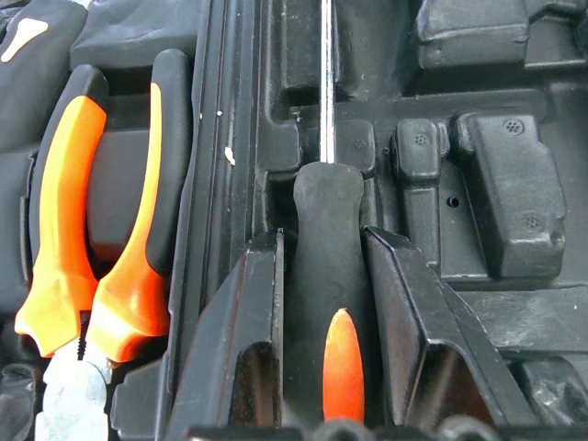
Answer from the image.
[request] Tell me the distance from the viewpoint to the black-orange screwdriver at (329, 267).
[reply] Roughly 8.5 centimetres.
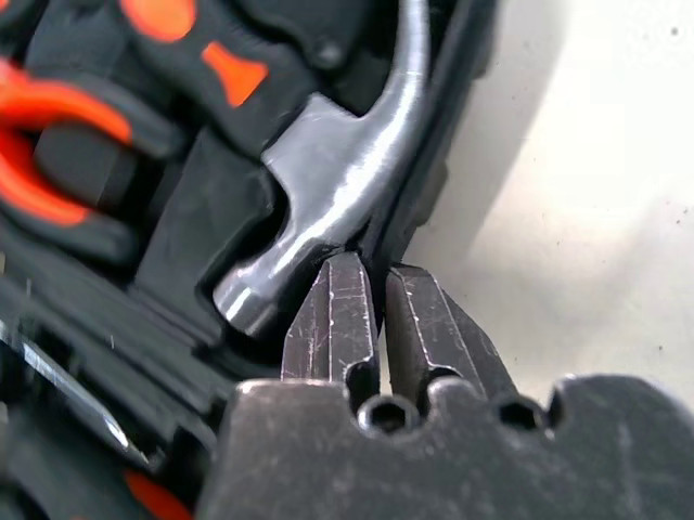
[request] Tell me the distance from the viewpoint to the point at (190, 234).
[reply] Roughly 11.0 centimetres.
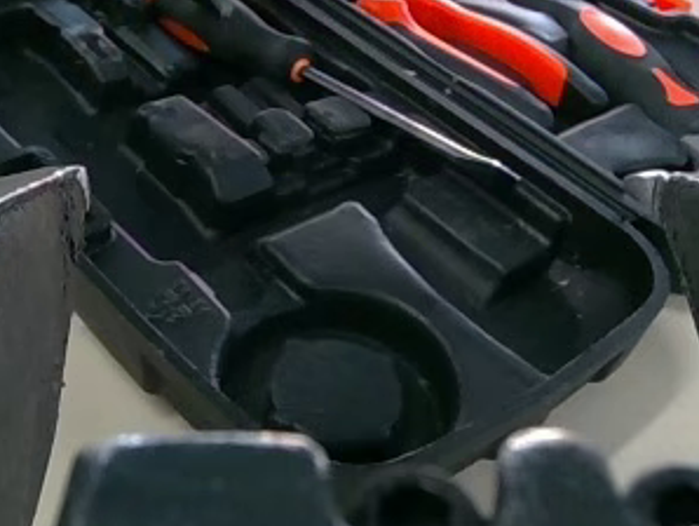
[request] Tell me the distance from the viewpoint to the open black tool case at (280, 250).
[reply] Roughly 24.0 centimetres.
